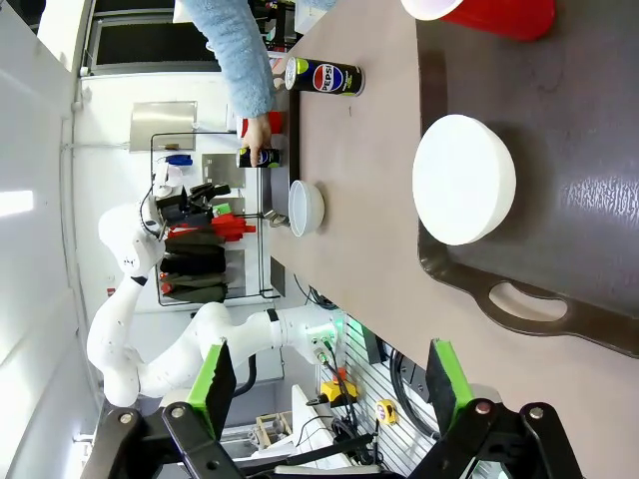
What distance separates the spot at [62, 129] from the camera (meters)? Format: JSON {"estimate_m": 3.04}
Any idea how far the spot at [468, 172] is from the spot at [62, 129] (meters)? Format: JSON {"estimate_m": 4.18}
From the camera's point of view, which is nearer: the spot at [147, 331] or the spot at [485, 339]? Format: JSON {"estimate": "spot at [485, 339]"}
What's the distance to the spot at [49, 335] from the camera position (meters)? Format: JSON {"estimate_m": 2.63}
I want to know how far the spot at [73, 395] is from the camera. (Unit: meters) Format: JSON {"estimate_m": 2.95}
How far off is the spot at [280, 142] from whoever took this picture (meters)? Format: JSON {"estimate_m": 0.97}
I need the actual distance from the spot at [73, 395] to the spot at [49, 335], not the on-screen one. (Unit: meters) Format: JSON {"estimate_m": 0.80}
